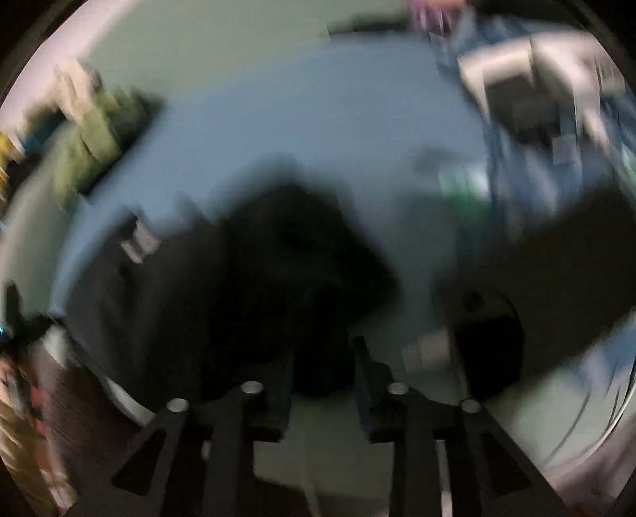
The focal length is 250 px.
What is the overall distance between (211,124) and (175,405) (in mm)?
433

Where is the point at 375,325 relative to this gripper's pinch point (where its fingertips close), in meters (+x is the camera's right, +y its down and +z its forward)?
(0.037, -0.001, 0.029)

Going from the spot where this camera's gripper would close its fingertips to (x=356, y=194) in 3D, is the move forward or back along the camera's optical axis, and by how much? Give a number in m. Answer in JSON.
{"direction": "forward", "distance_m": 0.068}

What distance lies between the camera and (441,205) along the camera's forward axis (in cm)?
17.1

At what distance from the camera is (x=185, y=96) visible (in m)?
0.442

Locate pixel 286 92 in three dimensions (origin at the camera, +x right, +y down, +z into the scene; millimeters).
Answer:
(-51, -284, 309)

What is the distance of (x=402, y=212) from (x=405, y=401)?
0.481ft

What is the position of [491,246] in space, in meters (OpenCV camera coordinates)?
(0.128, -0.019, 0.147)

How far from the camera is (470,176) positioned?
0.171 meters

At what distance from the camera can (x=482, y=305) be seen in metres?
0.135

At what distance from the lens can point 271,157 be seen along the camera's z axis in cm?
24.9

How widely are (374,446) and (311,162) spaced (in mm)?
247

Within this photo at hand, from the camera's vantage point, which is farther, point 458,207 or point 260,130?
point 260,130

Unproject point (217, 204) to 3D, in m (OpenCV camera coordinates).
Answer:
(-0.114, -0.076, 0.252)

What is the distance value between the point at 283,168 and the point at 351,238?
0.380 feet

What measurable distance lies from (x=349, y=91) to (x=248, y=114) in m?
0.158

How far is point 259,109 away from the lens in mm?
308

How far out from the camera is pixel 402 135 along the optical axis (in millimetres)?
209

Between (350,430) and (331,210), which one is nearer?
(350,430)

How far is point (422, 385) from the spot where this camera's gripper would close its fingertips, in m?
0.073

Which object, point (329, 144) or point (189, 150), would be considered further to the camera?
point (189, 150)

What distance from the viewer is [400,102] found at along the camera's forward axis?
22.9 centimetres

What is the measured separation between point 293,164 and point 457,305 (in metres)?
0.199

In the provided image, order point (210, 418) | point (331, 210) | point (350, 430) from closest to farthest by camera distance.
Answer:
point (210, 418), point (350, 430), point (331, 210)

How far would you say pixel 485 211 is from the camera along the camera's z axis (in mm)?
158

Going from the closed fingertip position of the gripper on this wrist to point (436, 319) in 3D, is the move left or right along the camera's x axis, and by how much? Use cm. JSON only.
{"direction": "right", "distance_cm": 7.6}

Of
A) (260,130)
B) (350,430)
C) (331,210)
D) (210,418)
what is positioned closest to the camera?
(210,418)
